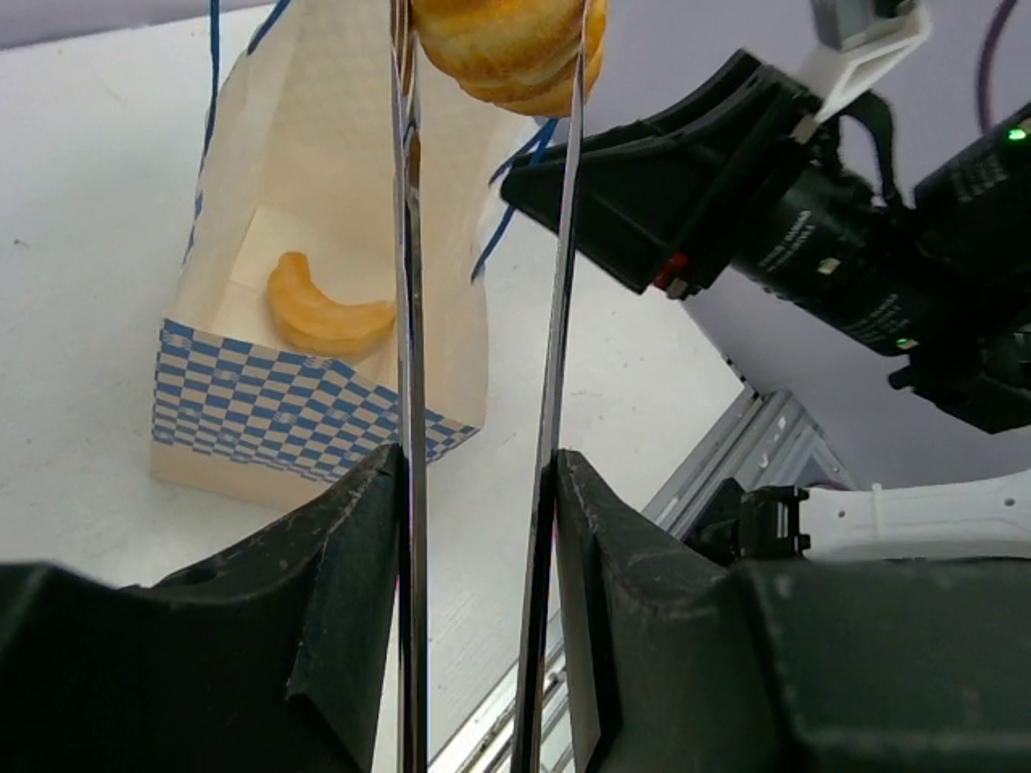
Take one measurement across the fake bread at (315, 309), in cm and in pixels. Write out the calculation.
Real span ≈ 10.9 cm
Edges: (267, 282), (377, 344)
Span in pixels = sqrt((377 - 267)^2 + (344 - 282)^2) = 126 px
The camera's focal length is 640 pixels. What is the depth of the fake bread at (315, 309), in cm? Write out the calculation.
Distance = focal length * real span / span in pixels = 640 * 10.9 / 126 = 55.4 cm
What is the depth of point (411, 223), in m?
0.16
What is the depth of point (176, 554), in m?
0.47
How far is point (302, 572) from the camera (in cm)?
7.7
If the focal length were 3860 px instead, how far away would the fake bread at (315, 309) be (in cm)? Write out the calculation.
Distance = focal length * real span / span in pixels = 3860 * 10.9 / 126 = 333.9 cm
